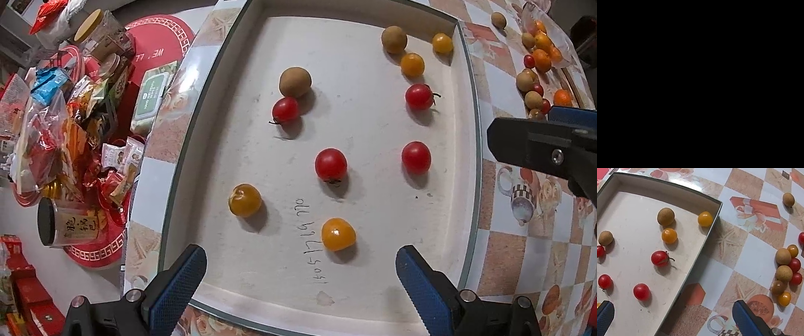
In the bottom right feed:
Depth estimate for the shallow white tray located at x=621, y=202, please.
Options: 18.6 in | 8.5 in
8.5 in
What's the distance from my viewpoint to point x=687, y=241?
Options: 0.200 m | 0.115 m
0.200 m
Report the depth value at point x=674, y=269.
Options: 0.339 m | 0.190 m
0.190 m
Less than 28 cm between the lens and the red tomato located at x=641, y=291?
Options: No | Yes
Yes
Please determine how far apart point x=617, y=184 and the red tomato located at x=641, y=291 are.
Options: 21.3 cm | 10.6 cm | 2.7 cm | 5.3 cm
21.3 cm
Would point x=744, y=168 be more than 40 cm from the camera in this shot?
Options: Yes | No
No
